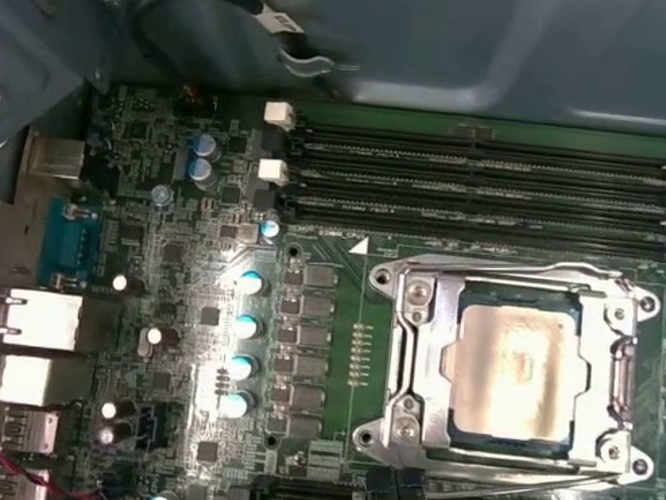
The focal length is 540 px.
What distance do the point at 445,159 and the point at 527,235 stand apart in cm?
4.0

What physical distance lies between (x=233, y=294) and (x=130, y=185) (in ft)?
0.182

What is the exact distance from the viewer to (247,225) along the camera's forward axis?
0.191 metres

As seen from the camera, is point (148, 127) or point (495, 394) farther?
point (148, 127)

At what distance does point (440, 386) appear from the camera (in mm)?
174

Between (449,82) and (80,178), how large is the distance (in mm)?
126

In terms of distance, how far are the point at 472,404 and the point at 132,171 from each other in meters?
0.145

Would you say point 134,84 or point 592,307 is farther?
point 134,84

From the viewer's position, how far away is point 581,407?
0.170 m

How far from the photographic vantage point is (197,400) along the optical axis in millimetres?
183

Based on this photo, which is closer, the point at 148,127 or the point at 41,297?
the point at 41,297

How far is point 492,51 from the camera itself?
16.4 cm

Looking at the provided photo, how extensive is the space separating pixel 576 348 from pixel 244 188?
12.8 cm

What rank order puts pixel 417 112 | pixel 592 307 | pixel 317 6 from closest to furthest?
pixel 317 6
pixel 592 307
pixel 417 112

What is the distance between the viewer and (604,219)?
186mm

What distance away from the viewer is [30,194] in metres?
0.174

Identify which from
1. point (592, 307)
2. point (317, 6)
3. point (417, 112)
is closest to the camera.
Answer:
point (317, 6)

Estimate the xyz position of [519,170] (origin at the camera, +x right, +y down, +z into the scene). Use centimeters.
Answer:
(6.7, -2.9, 19.1)

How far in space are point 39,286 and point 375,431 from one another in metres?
0.122

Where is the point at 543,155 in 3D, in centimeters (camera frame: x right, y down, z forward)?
(7.6, -3.4, 19.2)

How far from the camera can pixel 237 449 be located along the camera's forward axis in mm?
180

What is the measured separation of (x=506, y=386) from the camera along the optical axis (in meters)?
0.172

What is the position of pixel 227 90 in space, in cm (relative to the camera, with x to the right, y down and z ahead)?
(-3.9, -5.9, 20.4)
